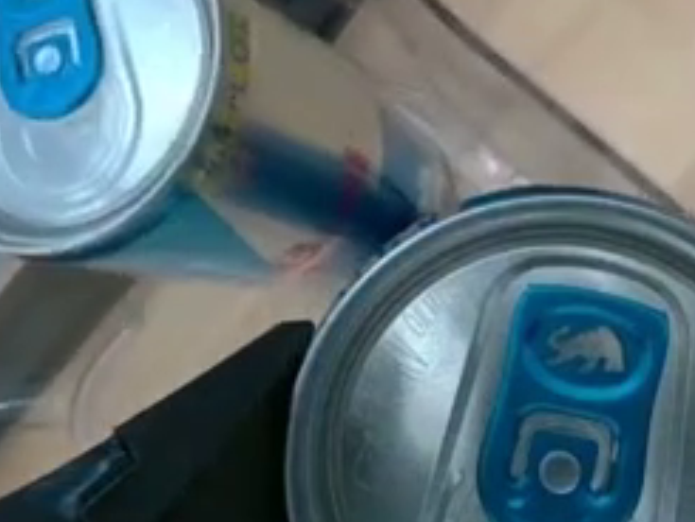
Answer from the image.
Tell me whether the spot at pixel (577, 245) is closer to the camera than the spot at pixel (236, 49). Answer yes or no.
Yes.

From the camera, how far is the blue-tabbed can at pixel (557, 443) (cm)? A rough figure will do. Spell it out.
Eight centimetres.

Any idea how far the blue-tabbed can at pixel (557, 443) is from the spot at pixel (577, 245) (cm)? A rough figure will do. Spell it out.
Two centimetres.

